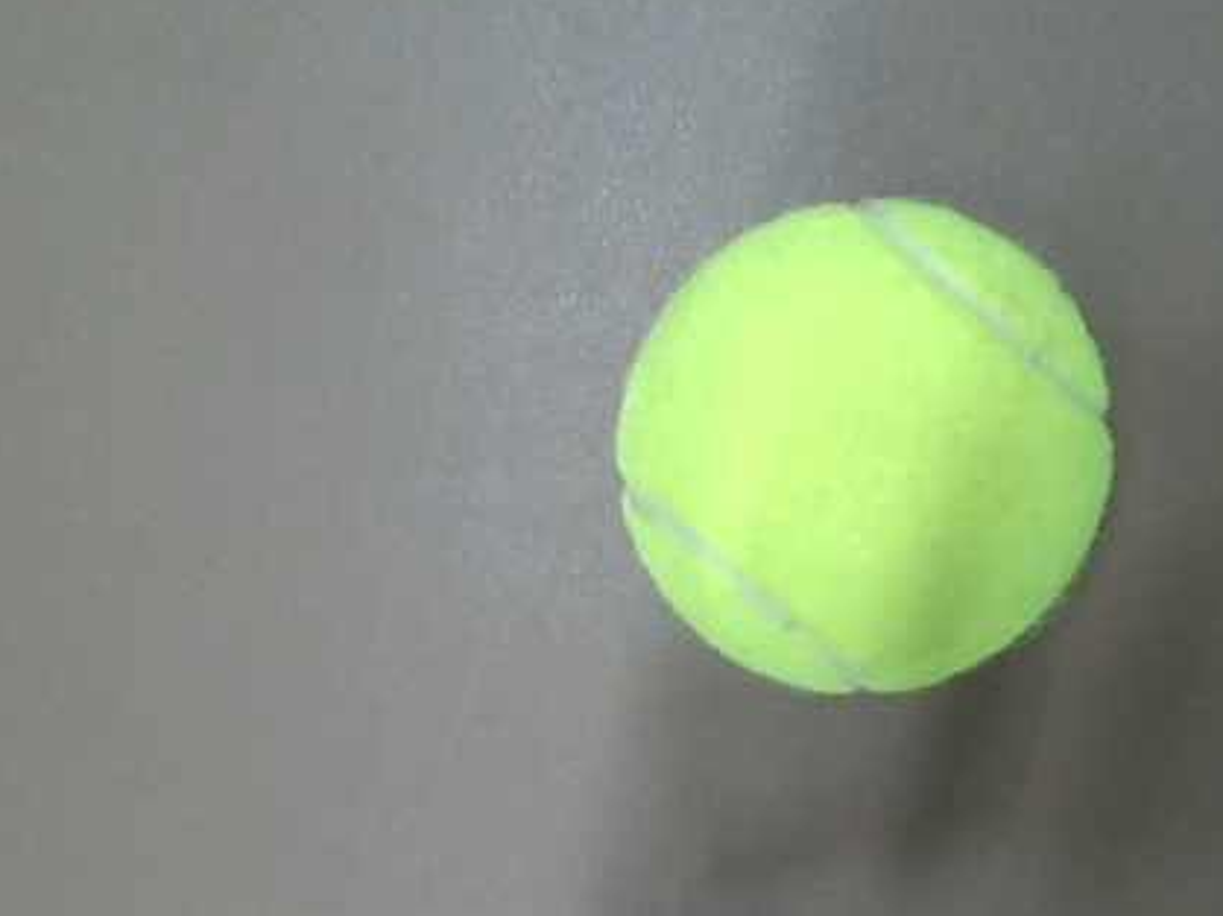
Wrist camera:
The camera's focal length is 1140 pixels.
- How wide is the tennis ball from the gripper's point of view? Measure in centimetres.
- approx. 5.9 centimetres
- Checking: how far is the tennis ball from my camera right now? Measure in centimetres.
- approx. 12.3 centimetres
